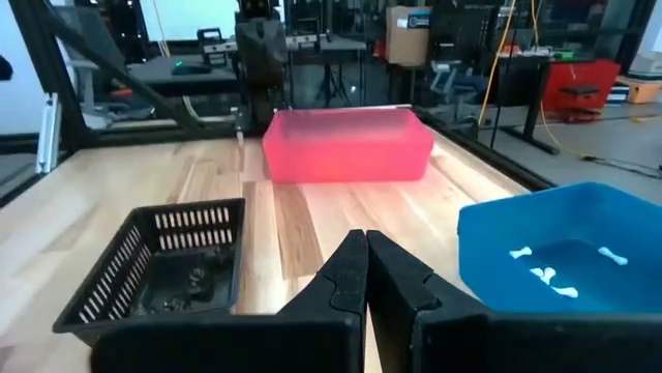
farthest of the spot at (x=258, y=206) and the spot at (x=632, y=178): The spot at (x=632, y=178)
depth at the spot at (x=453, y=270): 335 mm
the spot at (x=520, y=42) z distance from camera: 2603 mm
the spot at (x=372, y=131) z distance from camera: 658 mm
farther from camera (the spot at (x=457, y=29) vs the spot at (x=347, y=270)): The spot at (x=457, y=29)
